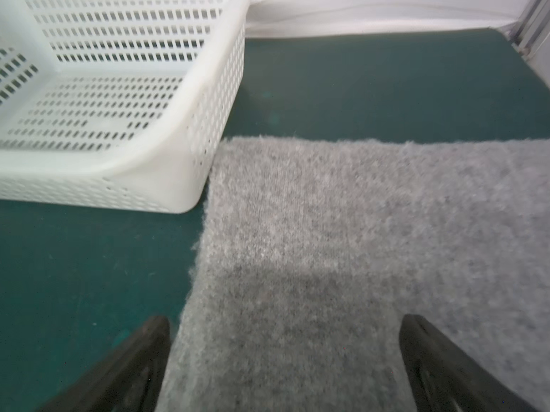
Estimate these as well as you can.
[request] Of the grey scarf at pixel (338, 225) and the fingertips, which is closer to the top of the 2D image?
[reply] The grey scarf at pixel (338, 225)
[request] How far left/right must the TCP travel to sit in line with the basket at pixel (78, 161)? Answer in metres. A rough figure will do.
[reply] Left 0.10 metres
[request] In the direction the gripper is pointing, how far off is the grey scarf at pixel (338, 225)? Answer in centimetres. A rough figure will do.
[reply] 8 centimetres
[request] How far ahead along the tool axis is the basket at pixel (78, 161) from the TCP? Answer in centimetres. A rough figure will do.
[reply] 5 centimetres
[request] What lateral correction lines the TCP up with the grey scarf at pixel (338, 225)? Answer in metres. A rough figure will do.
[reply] Right 0.04 metres
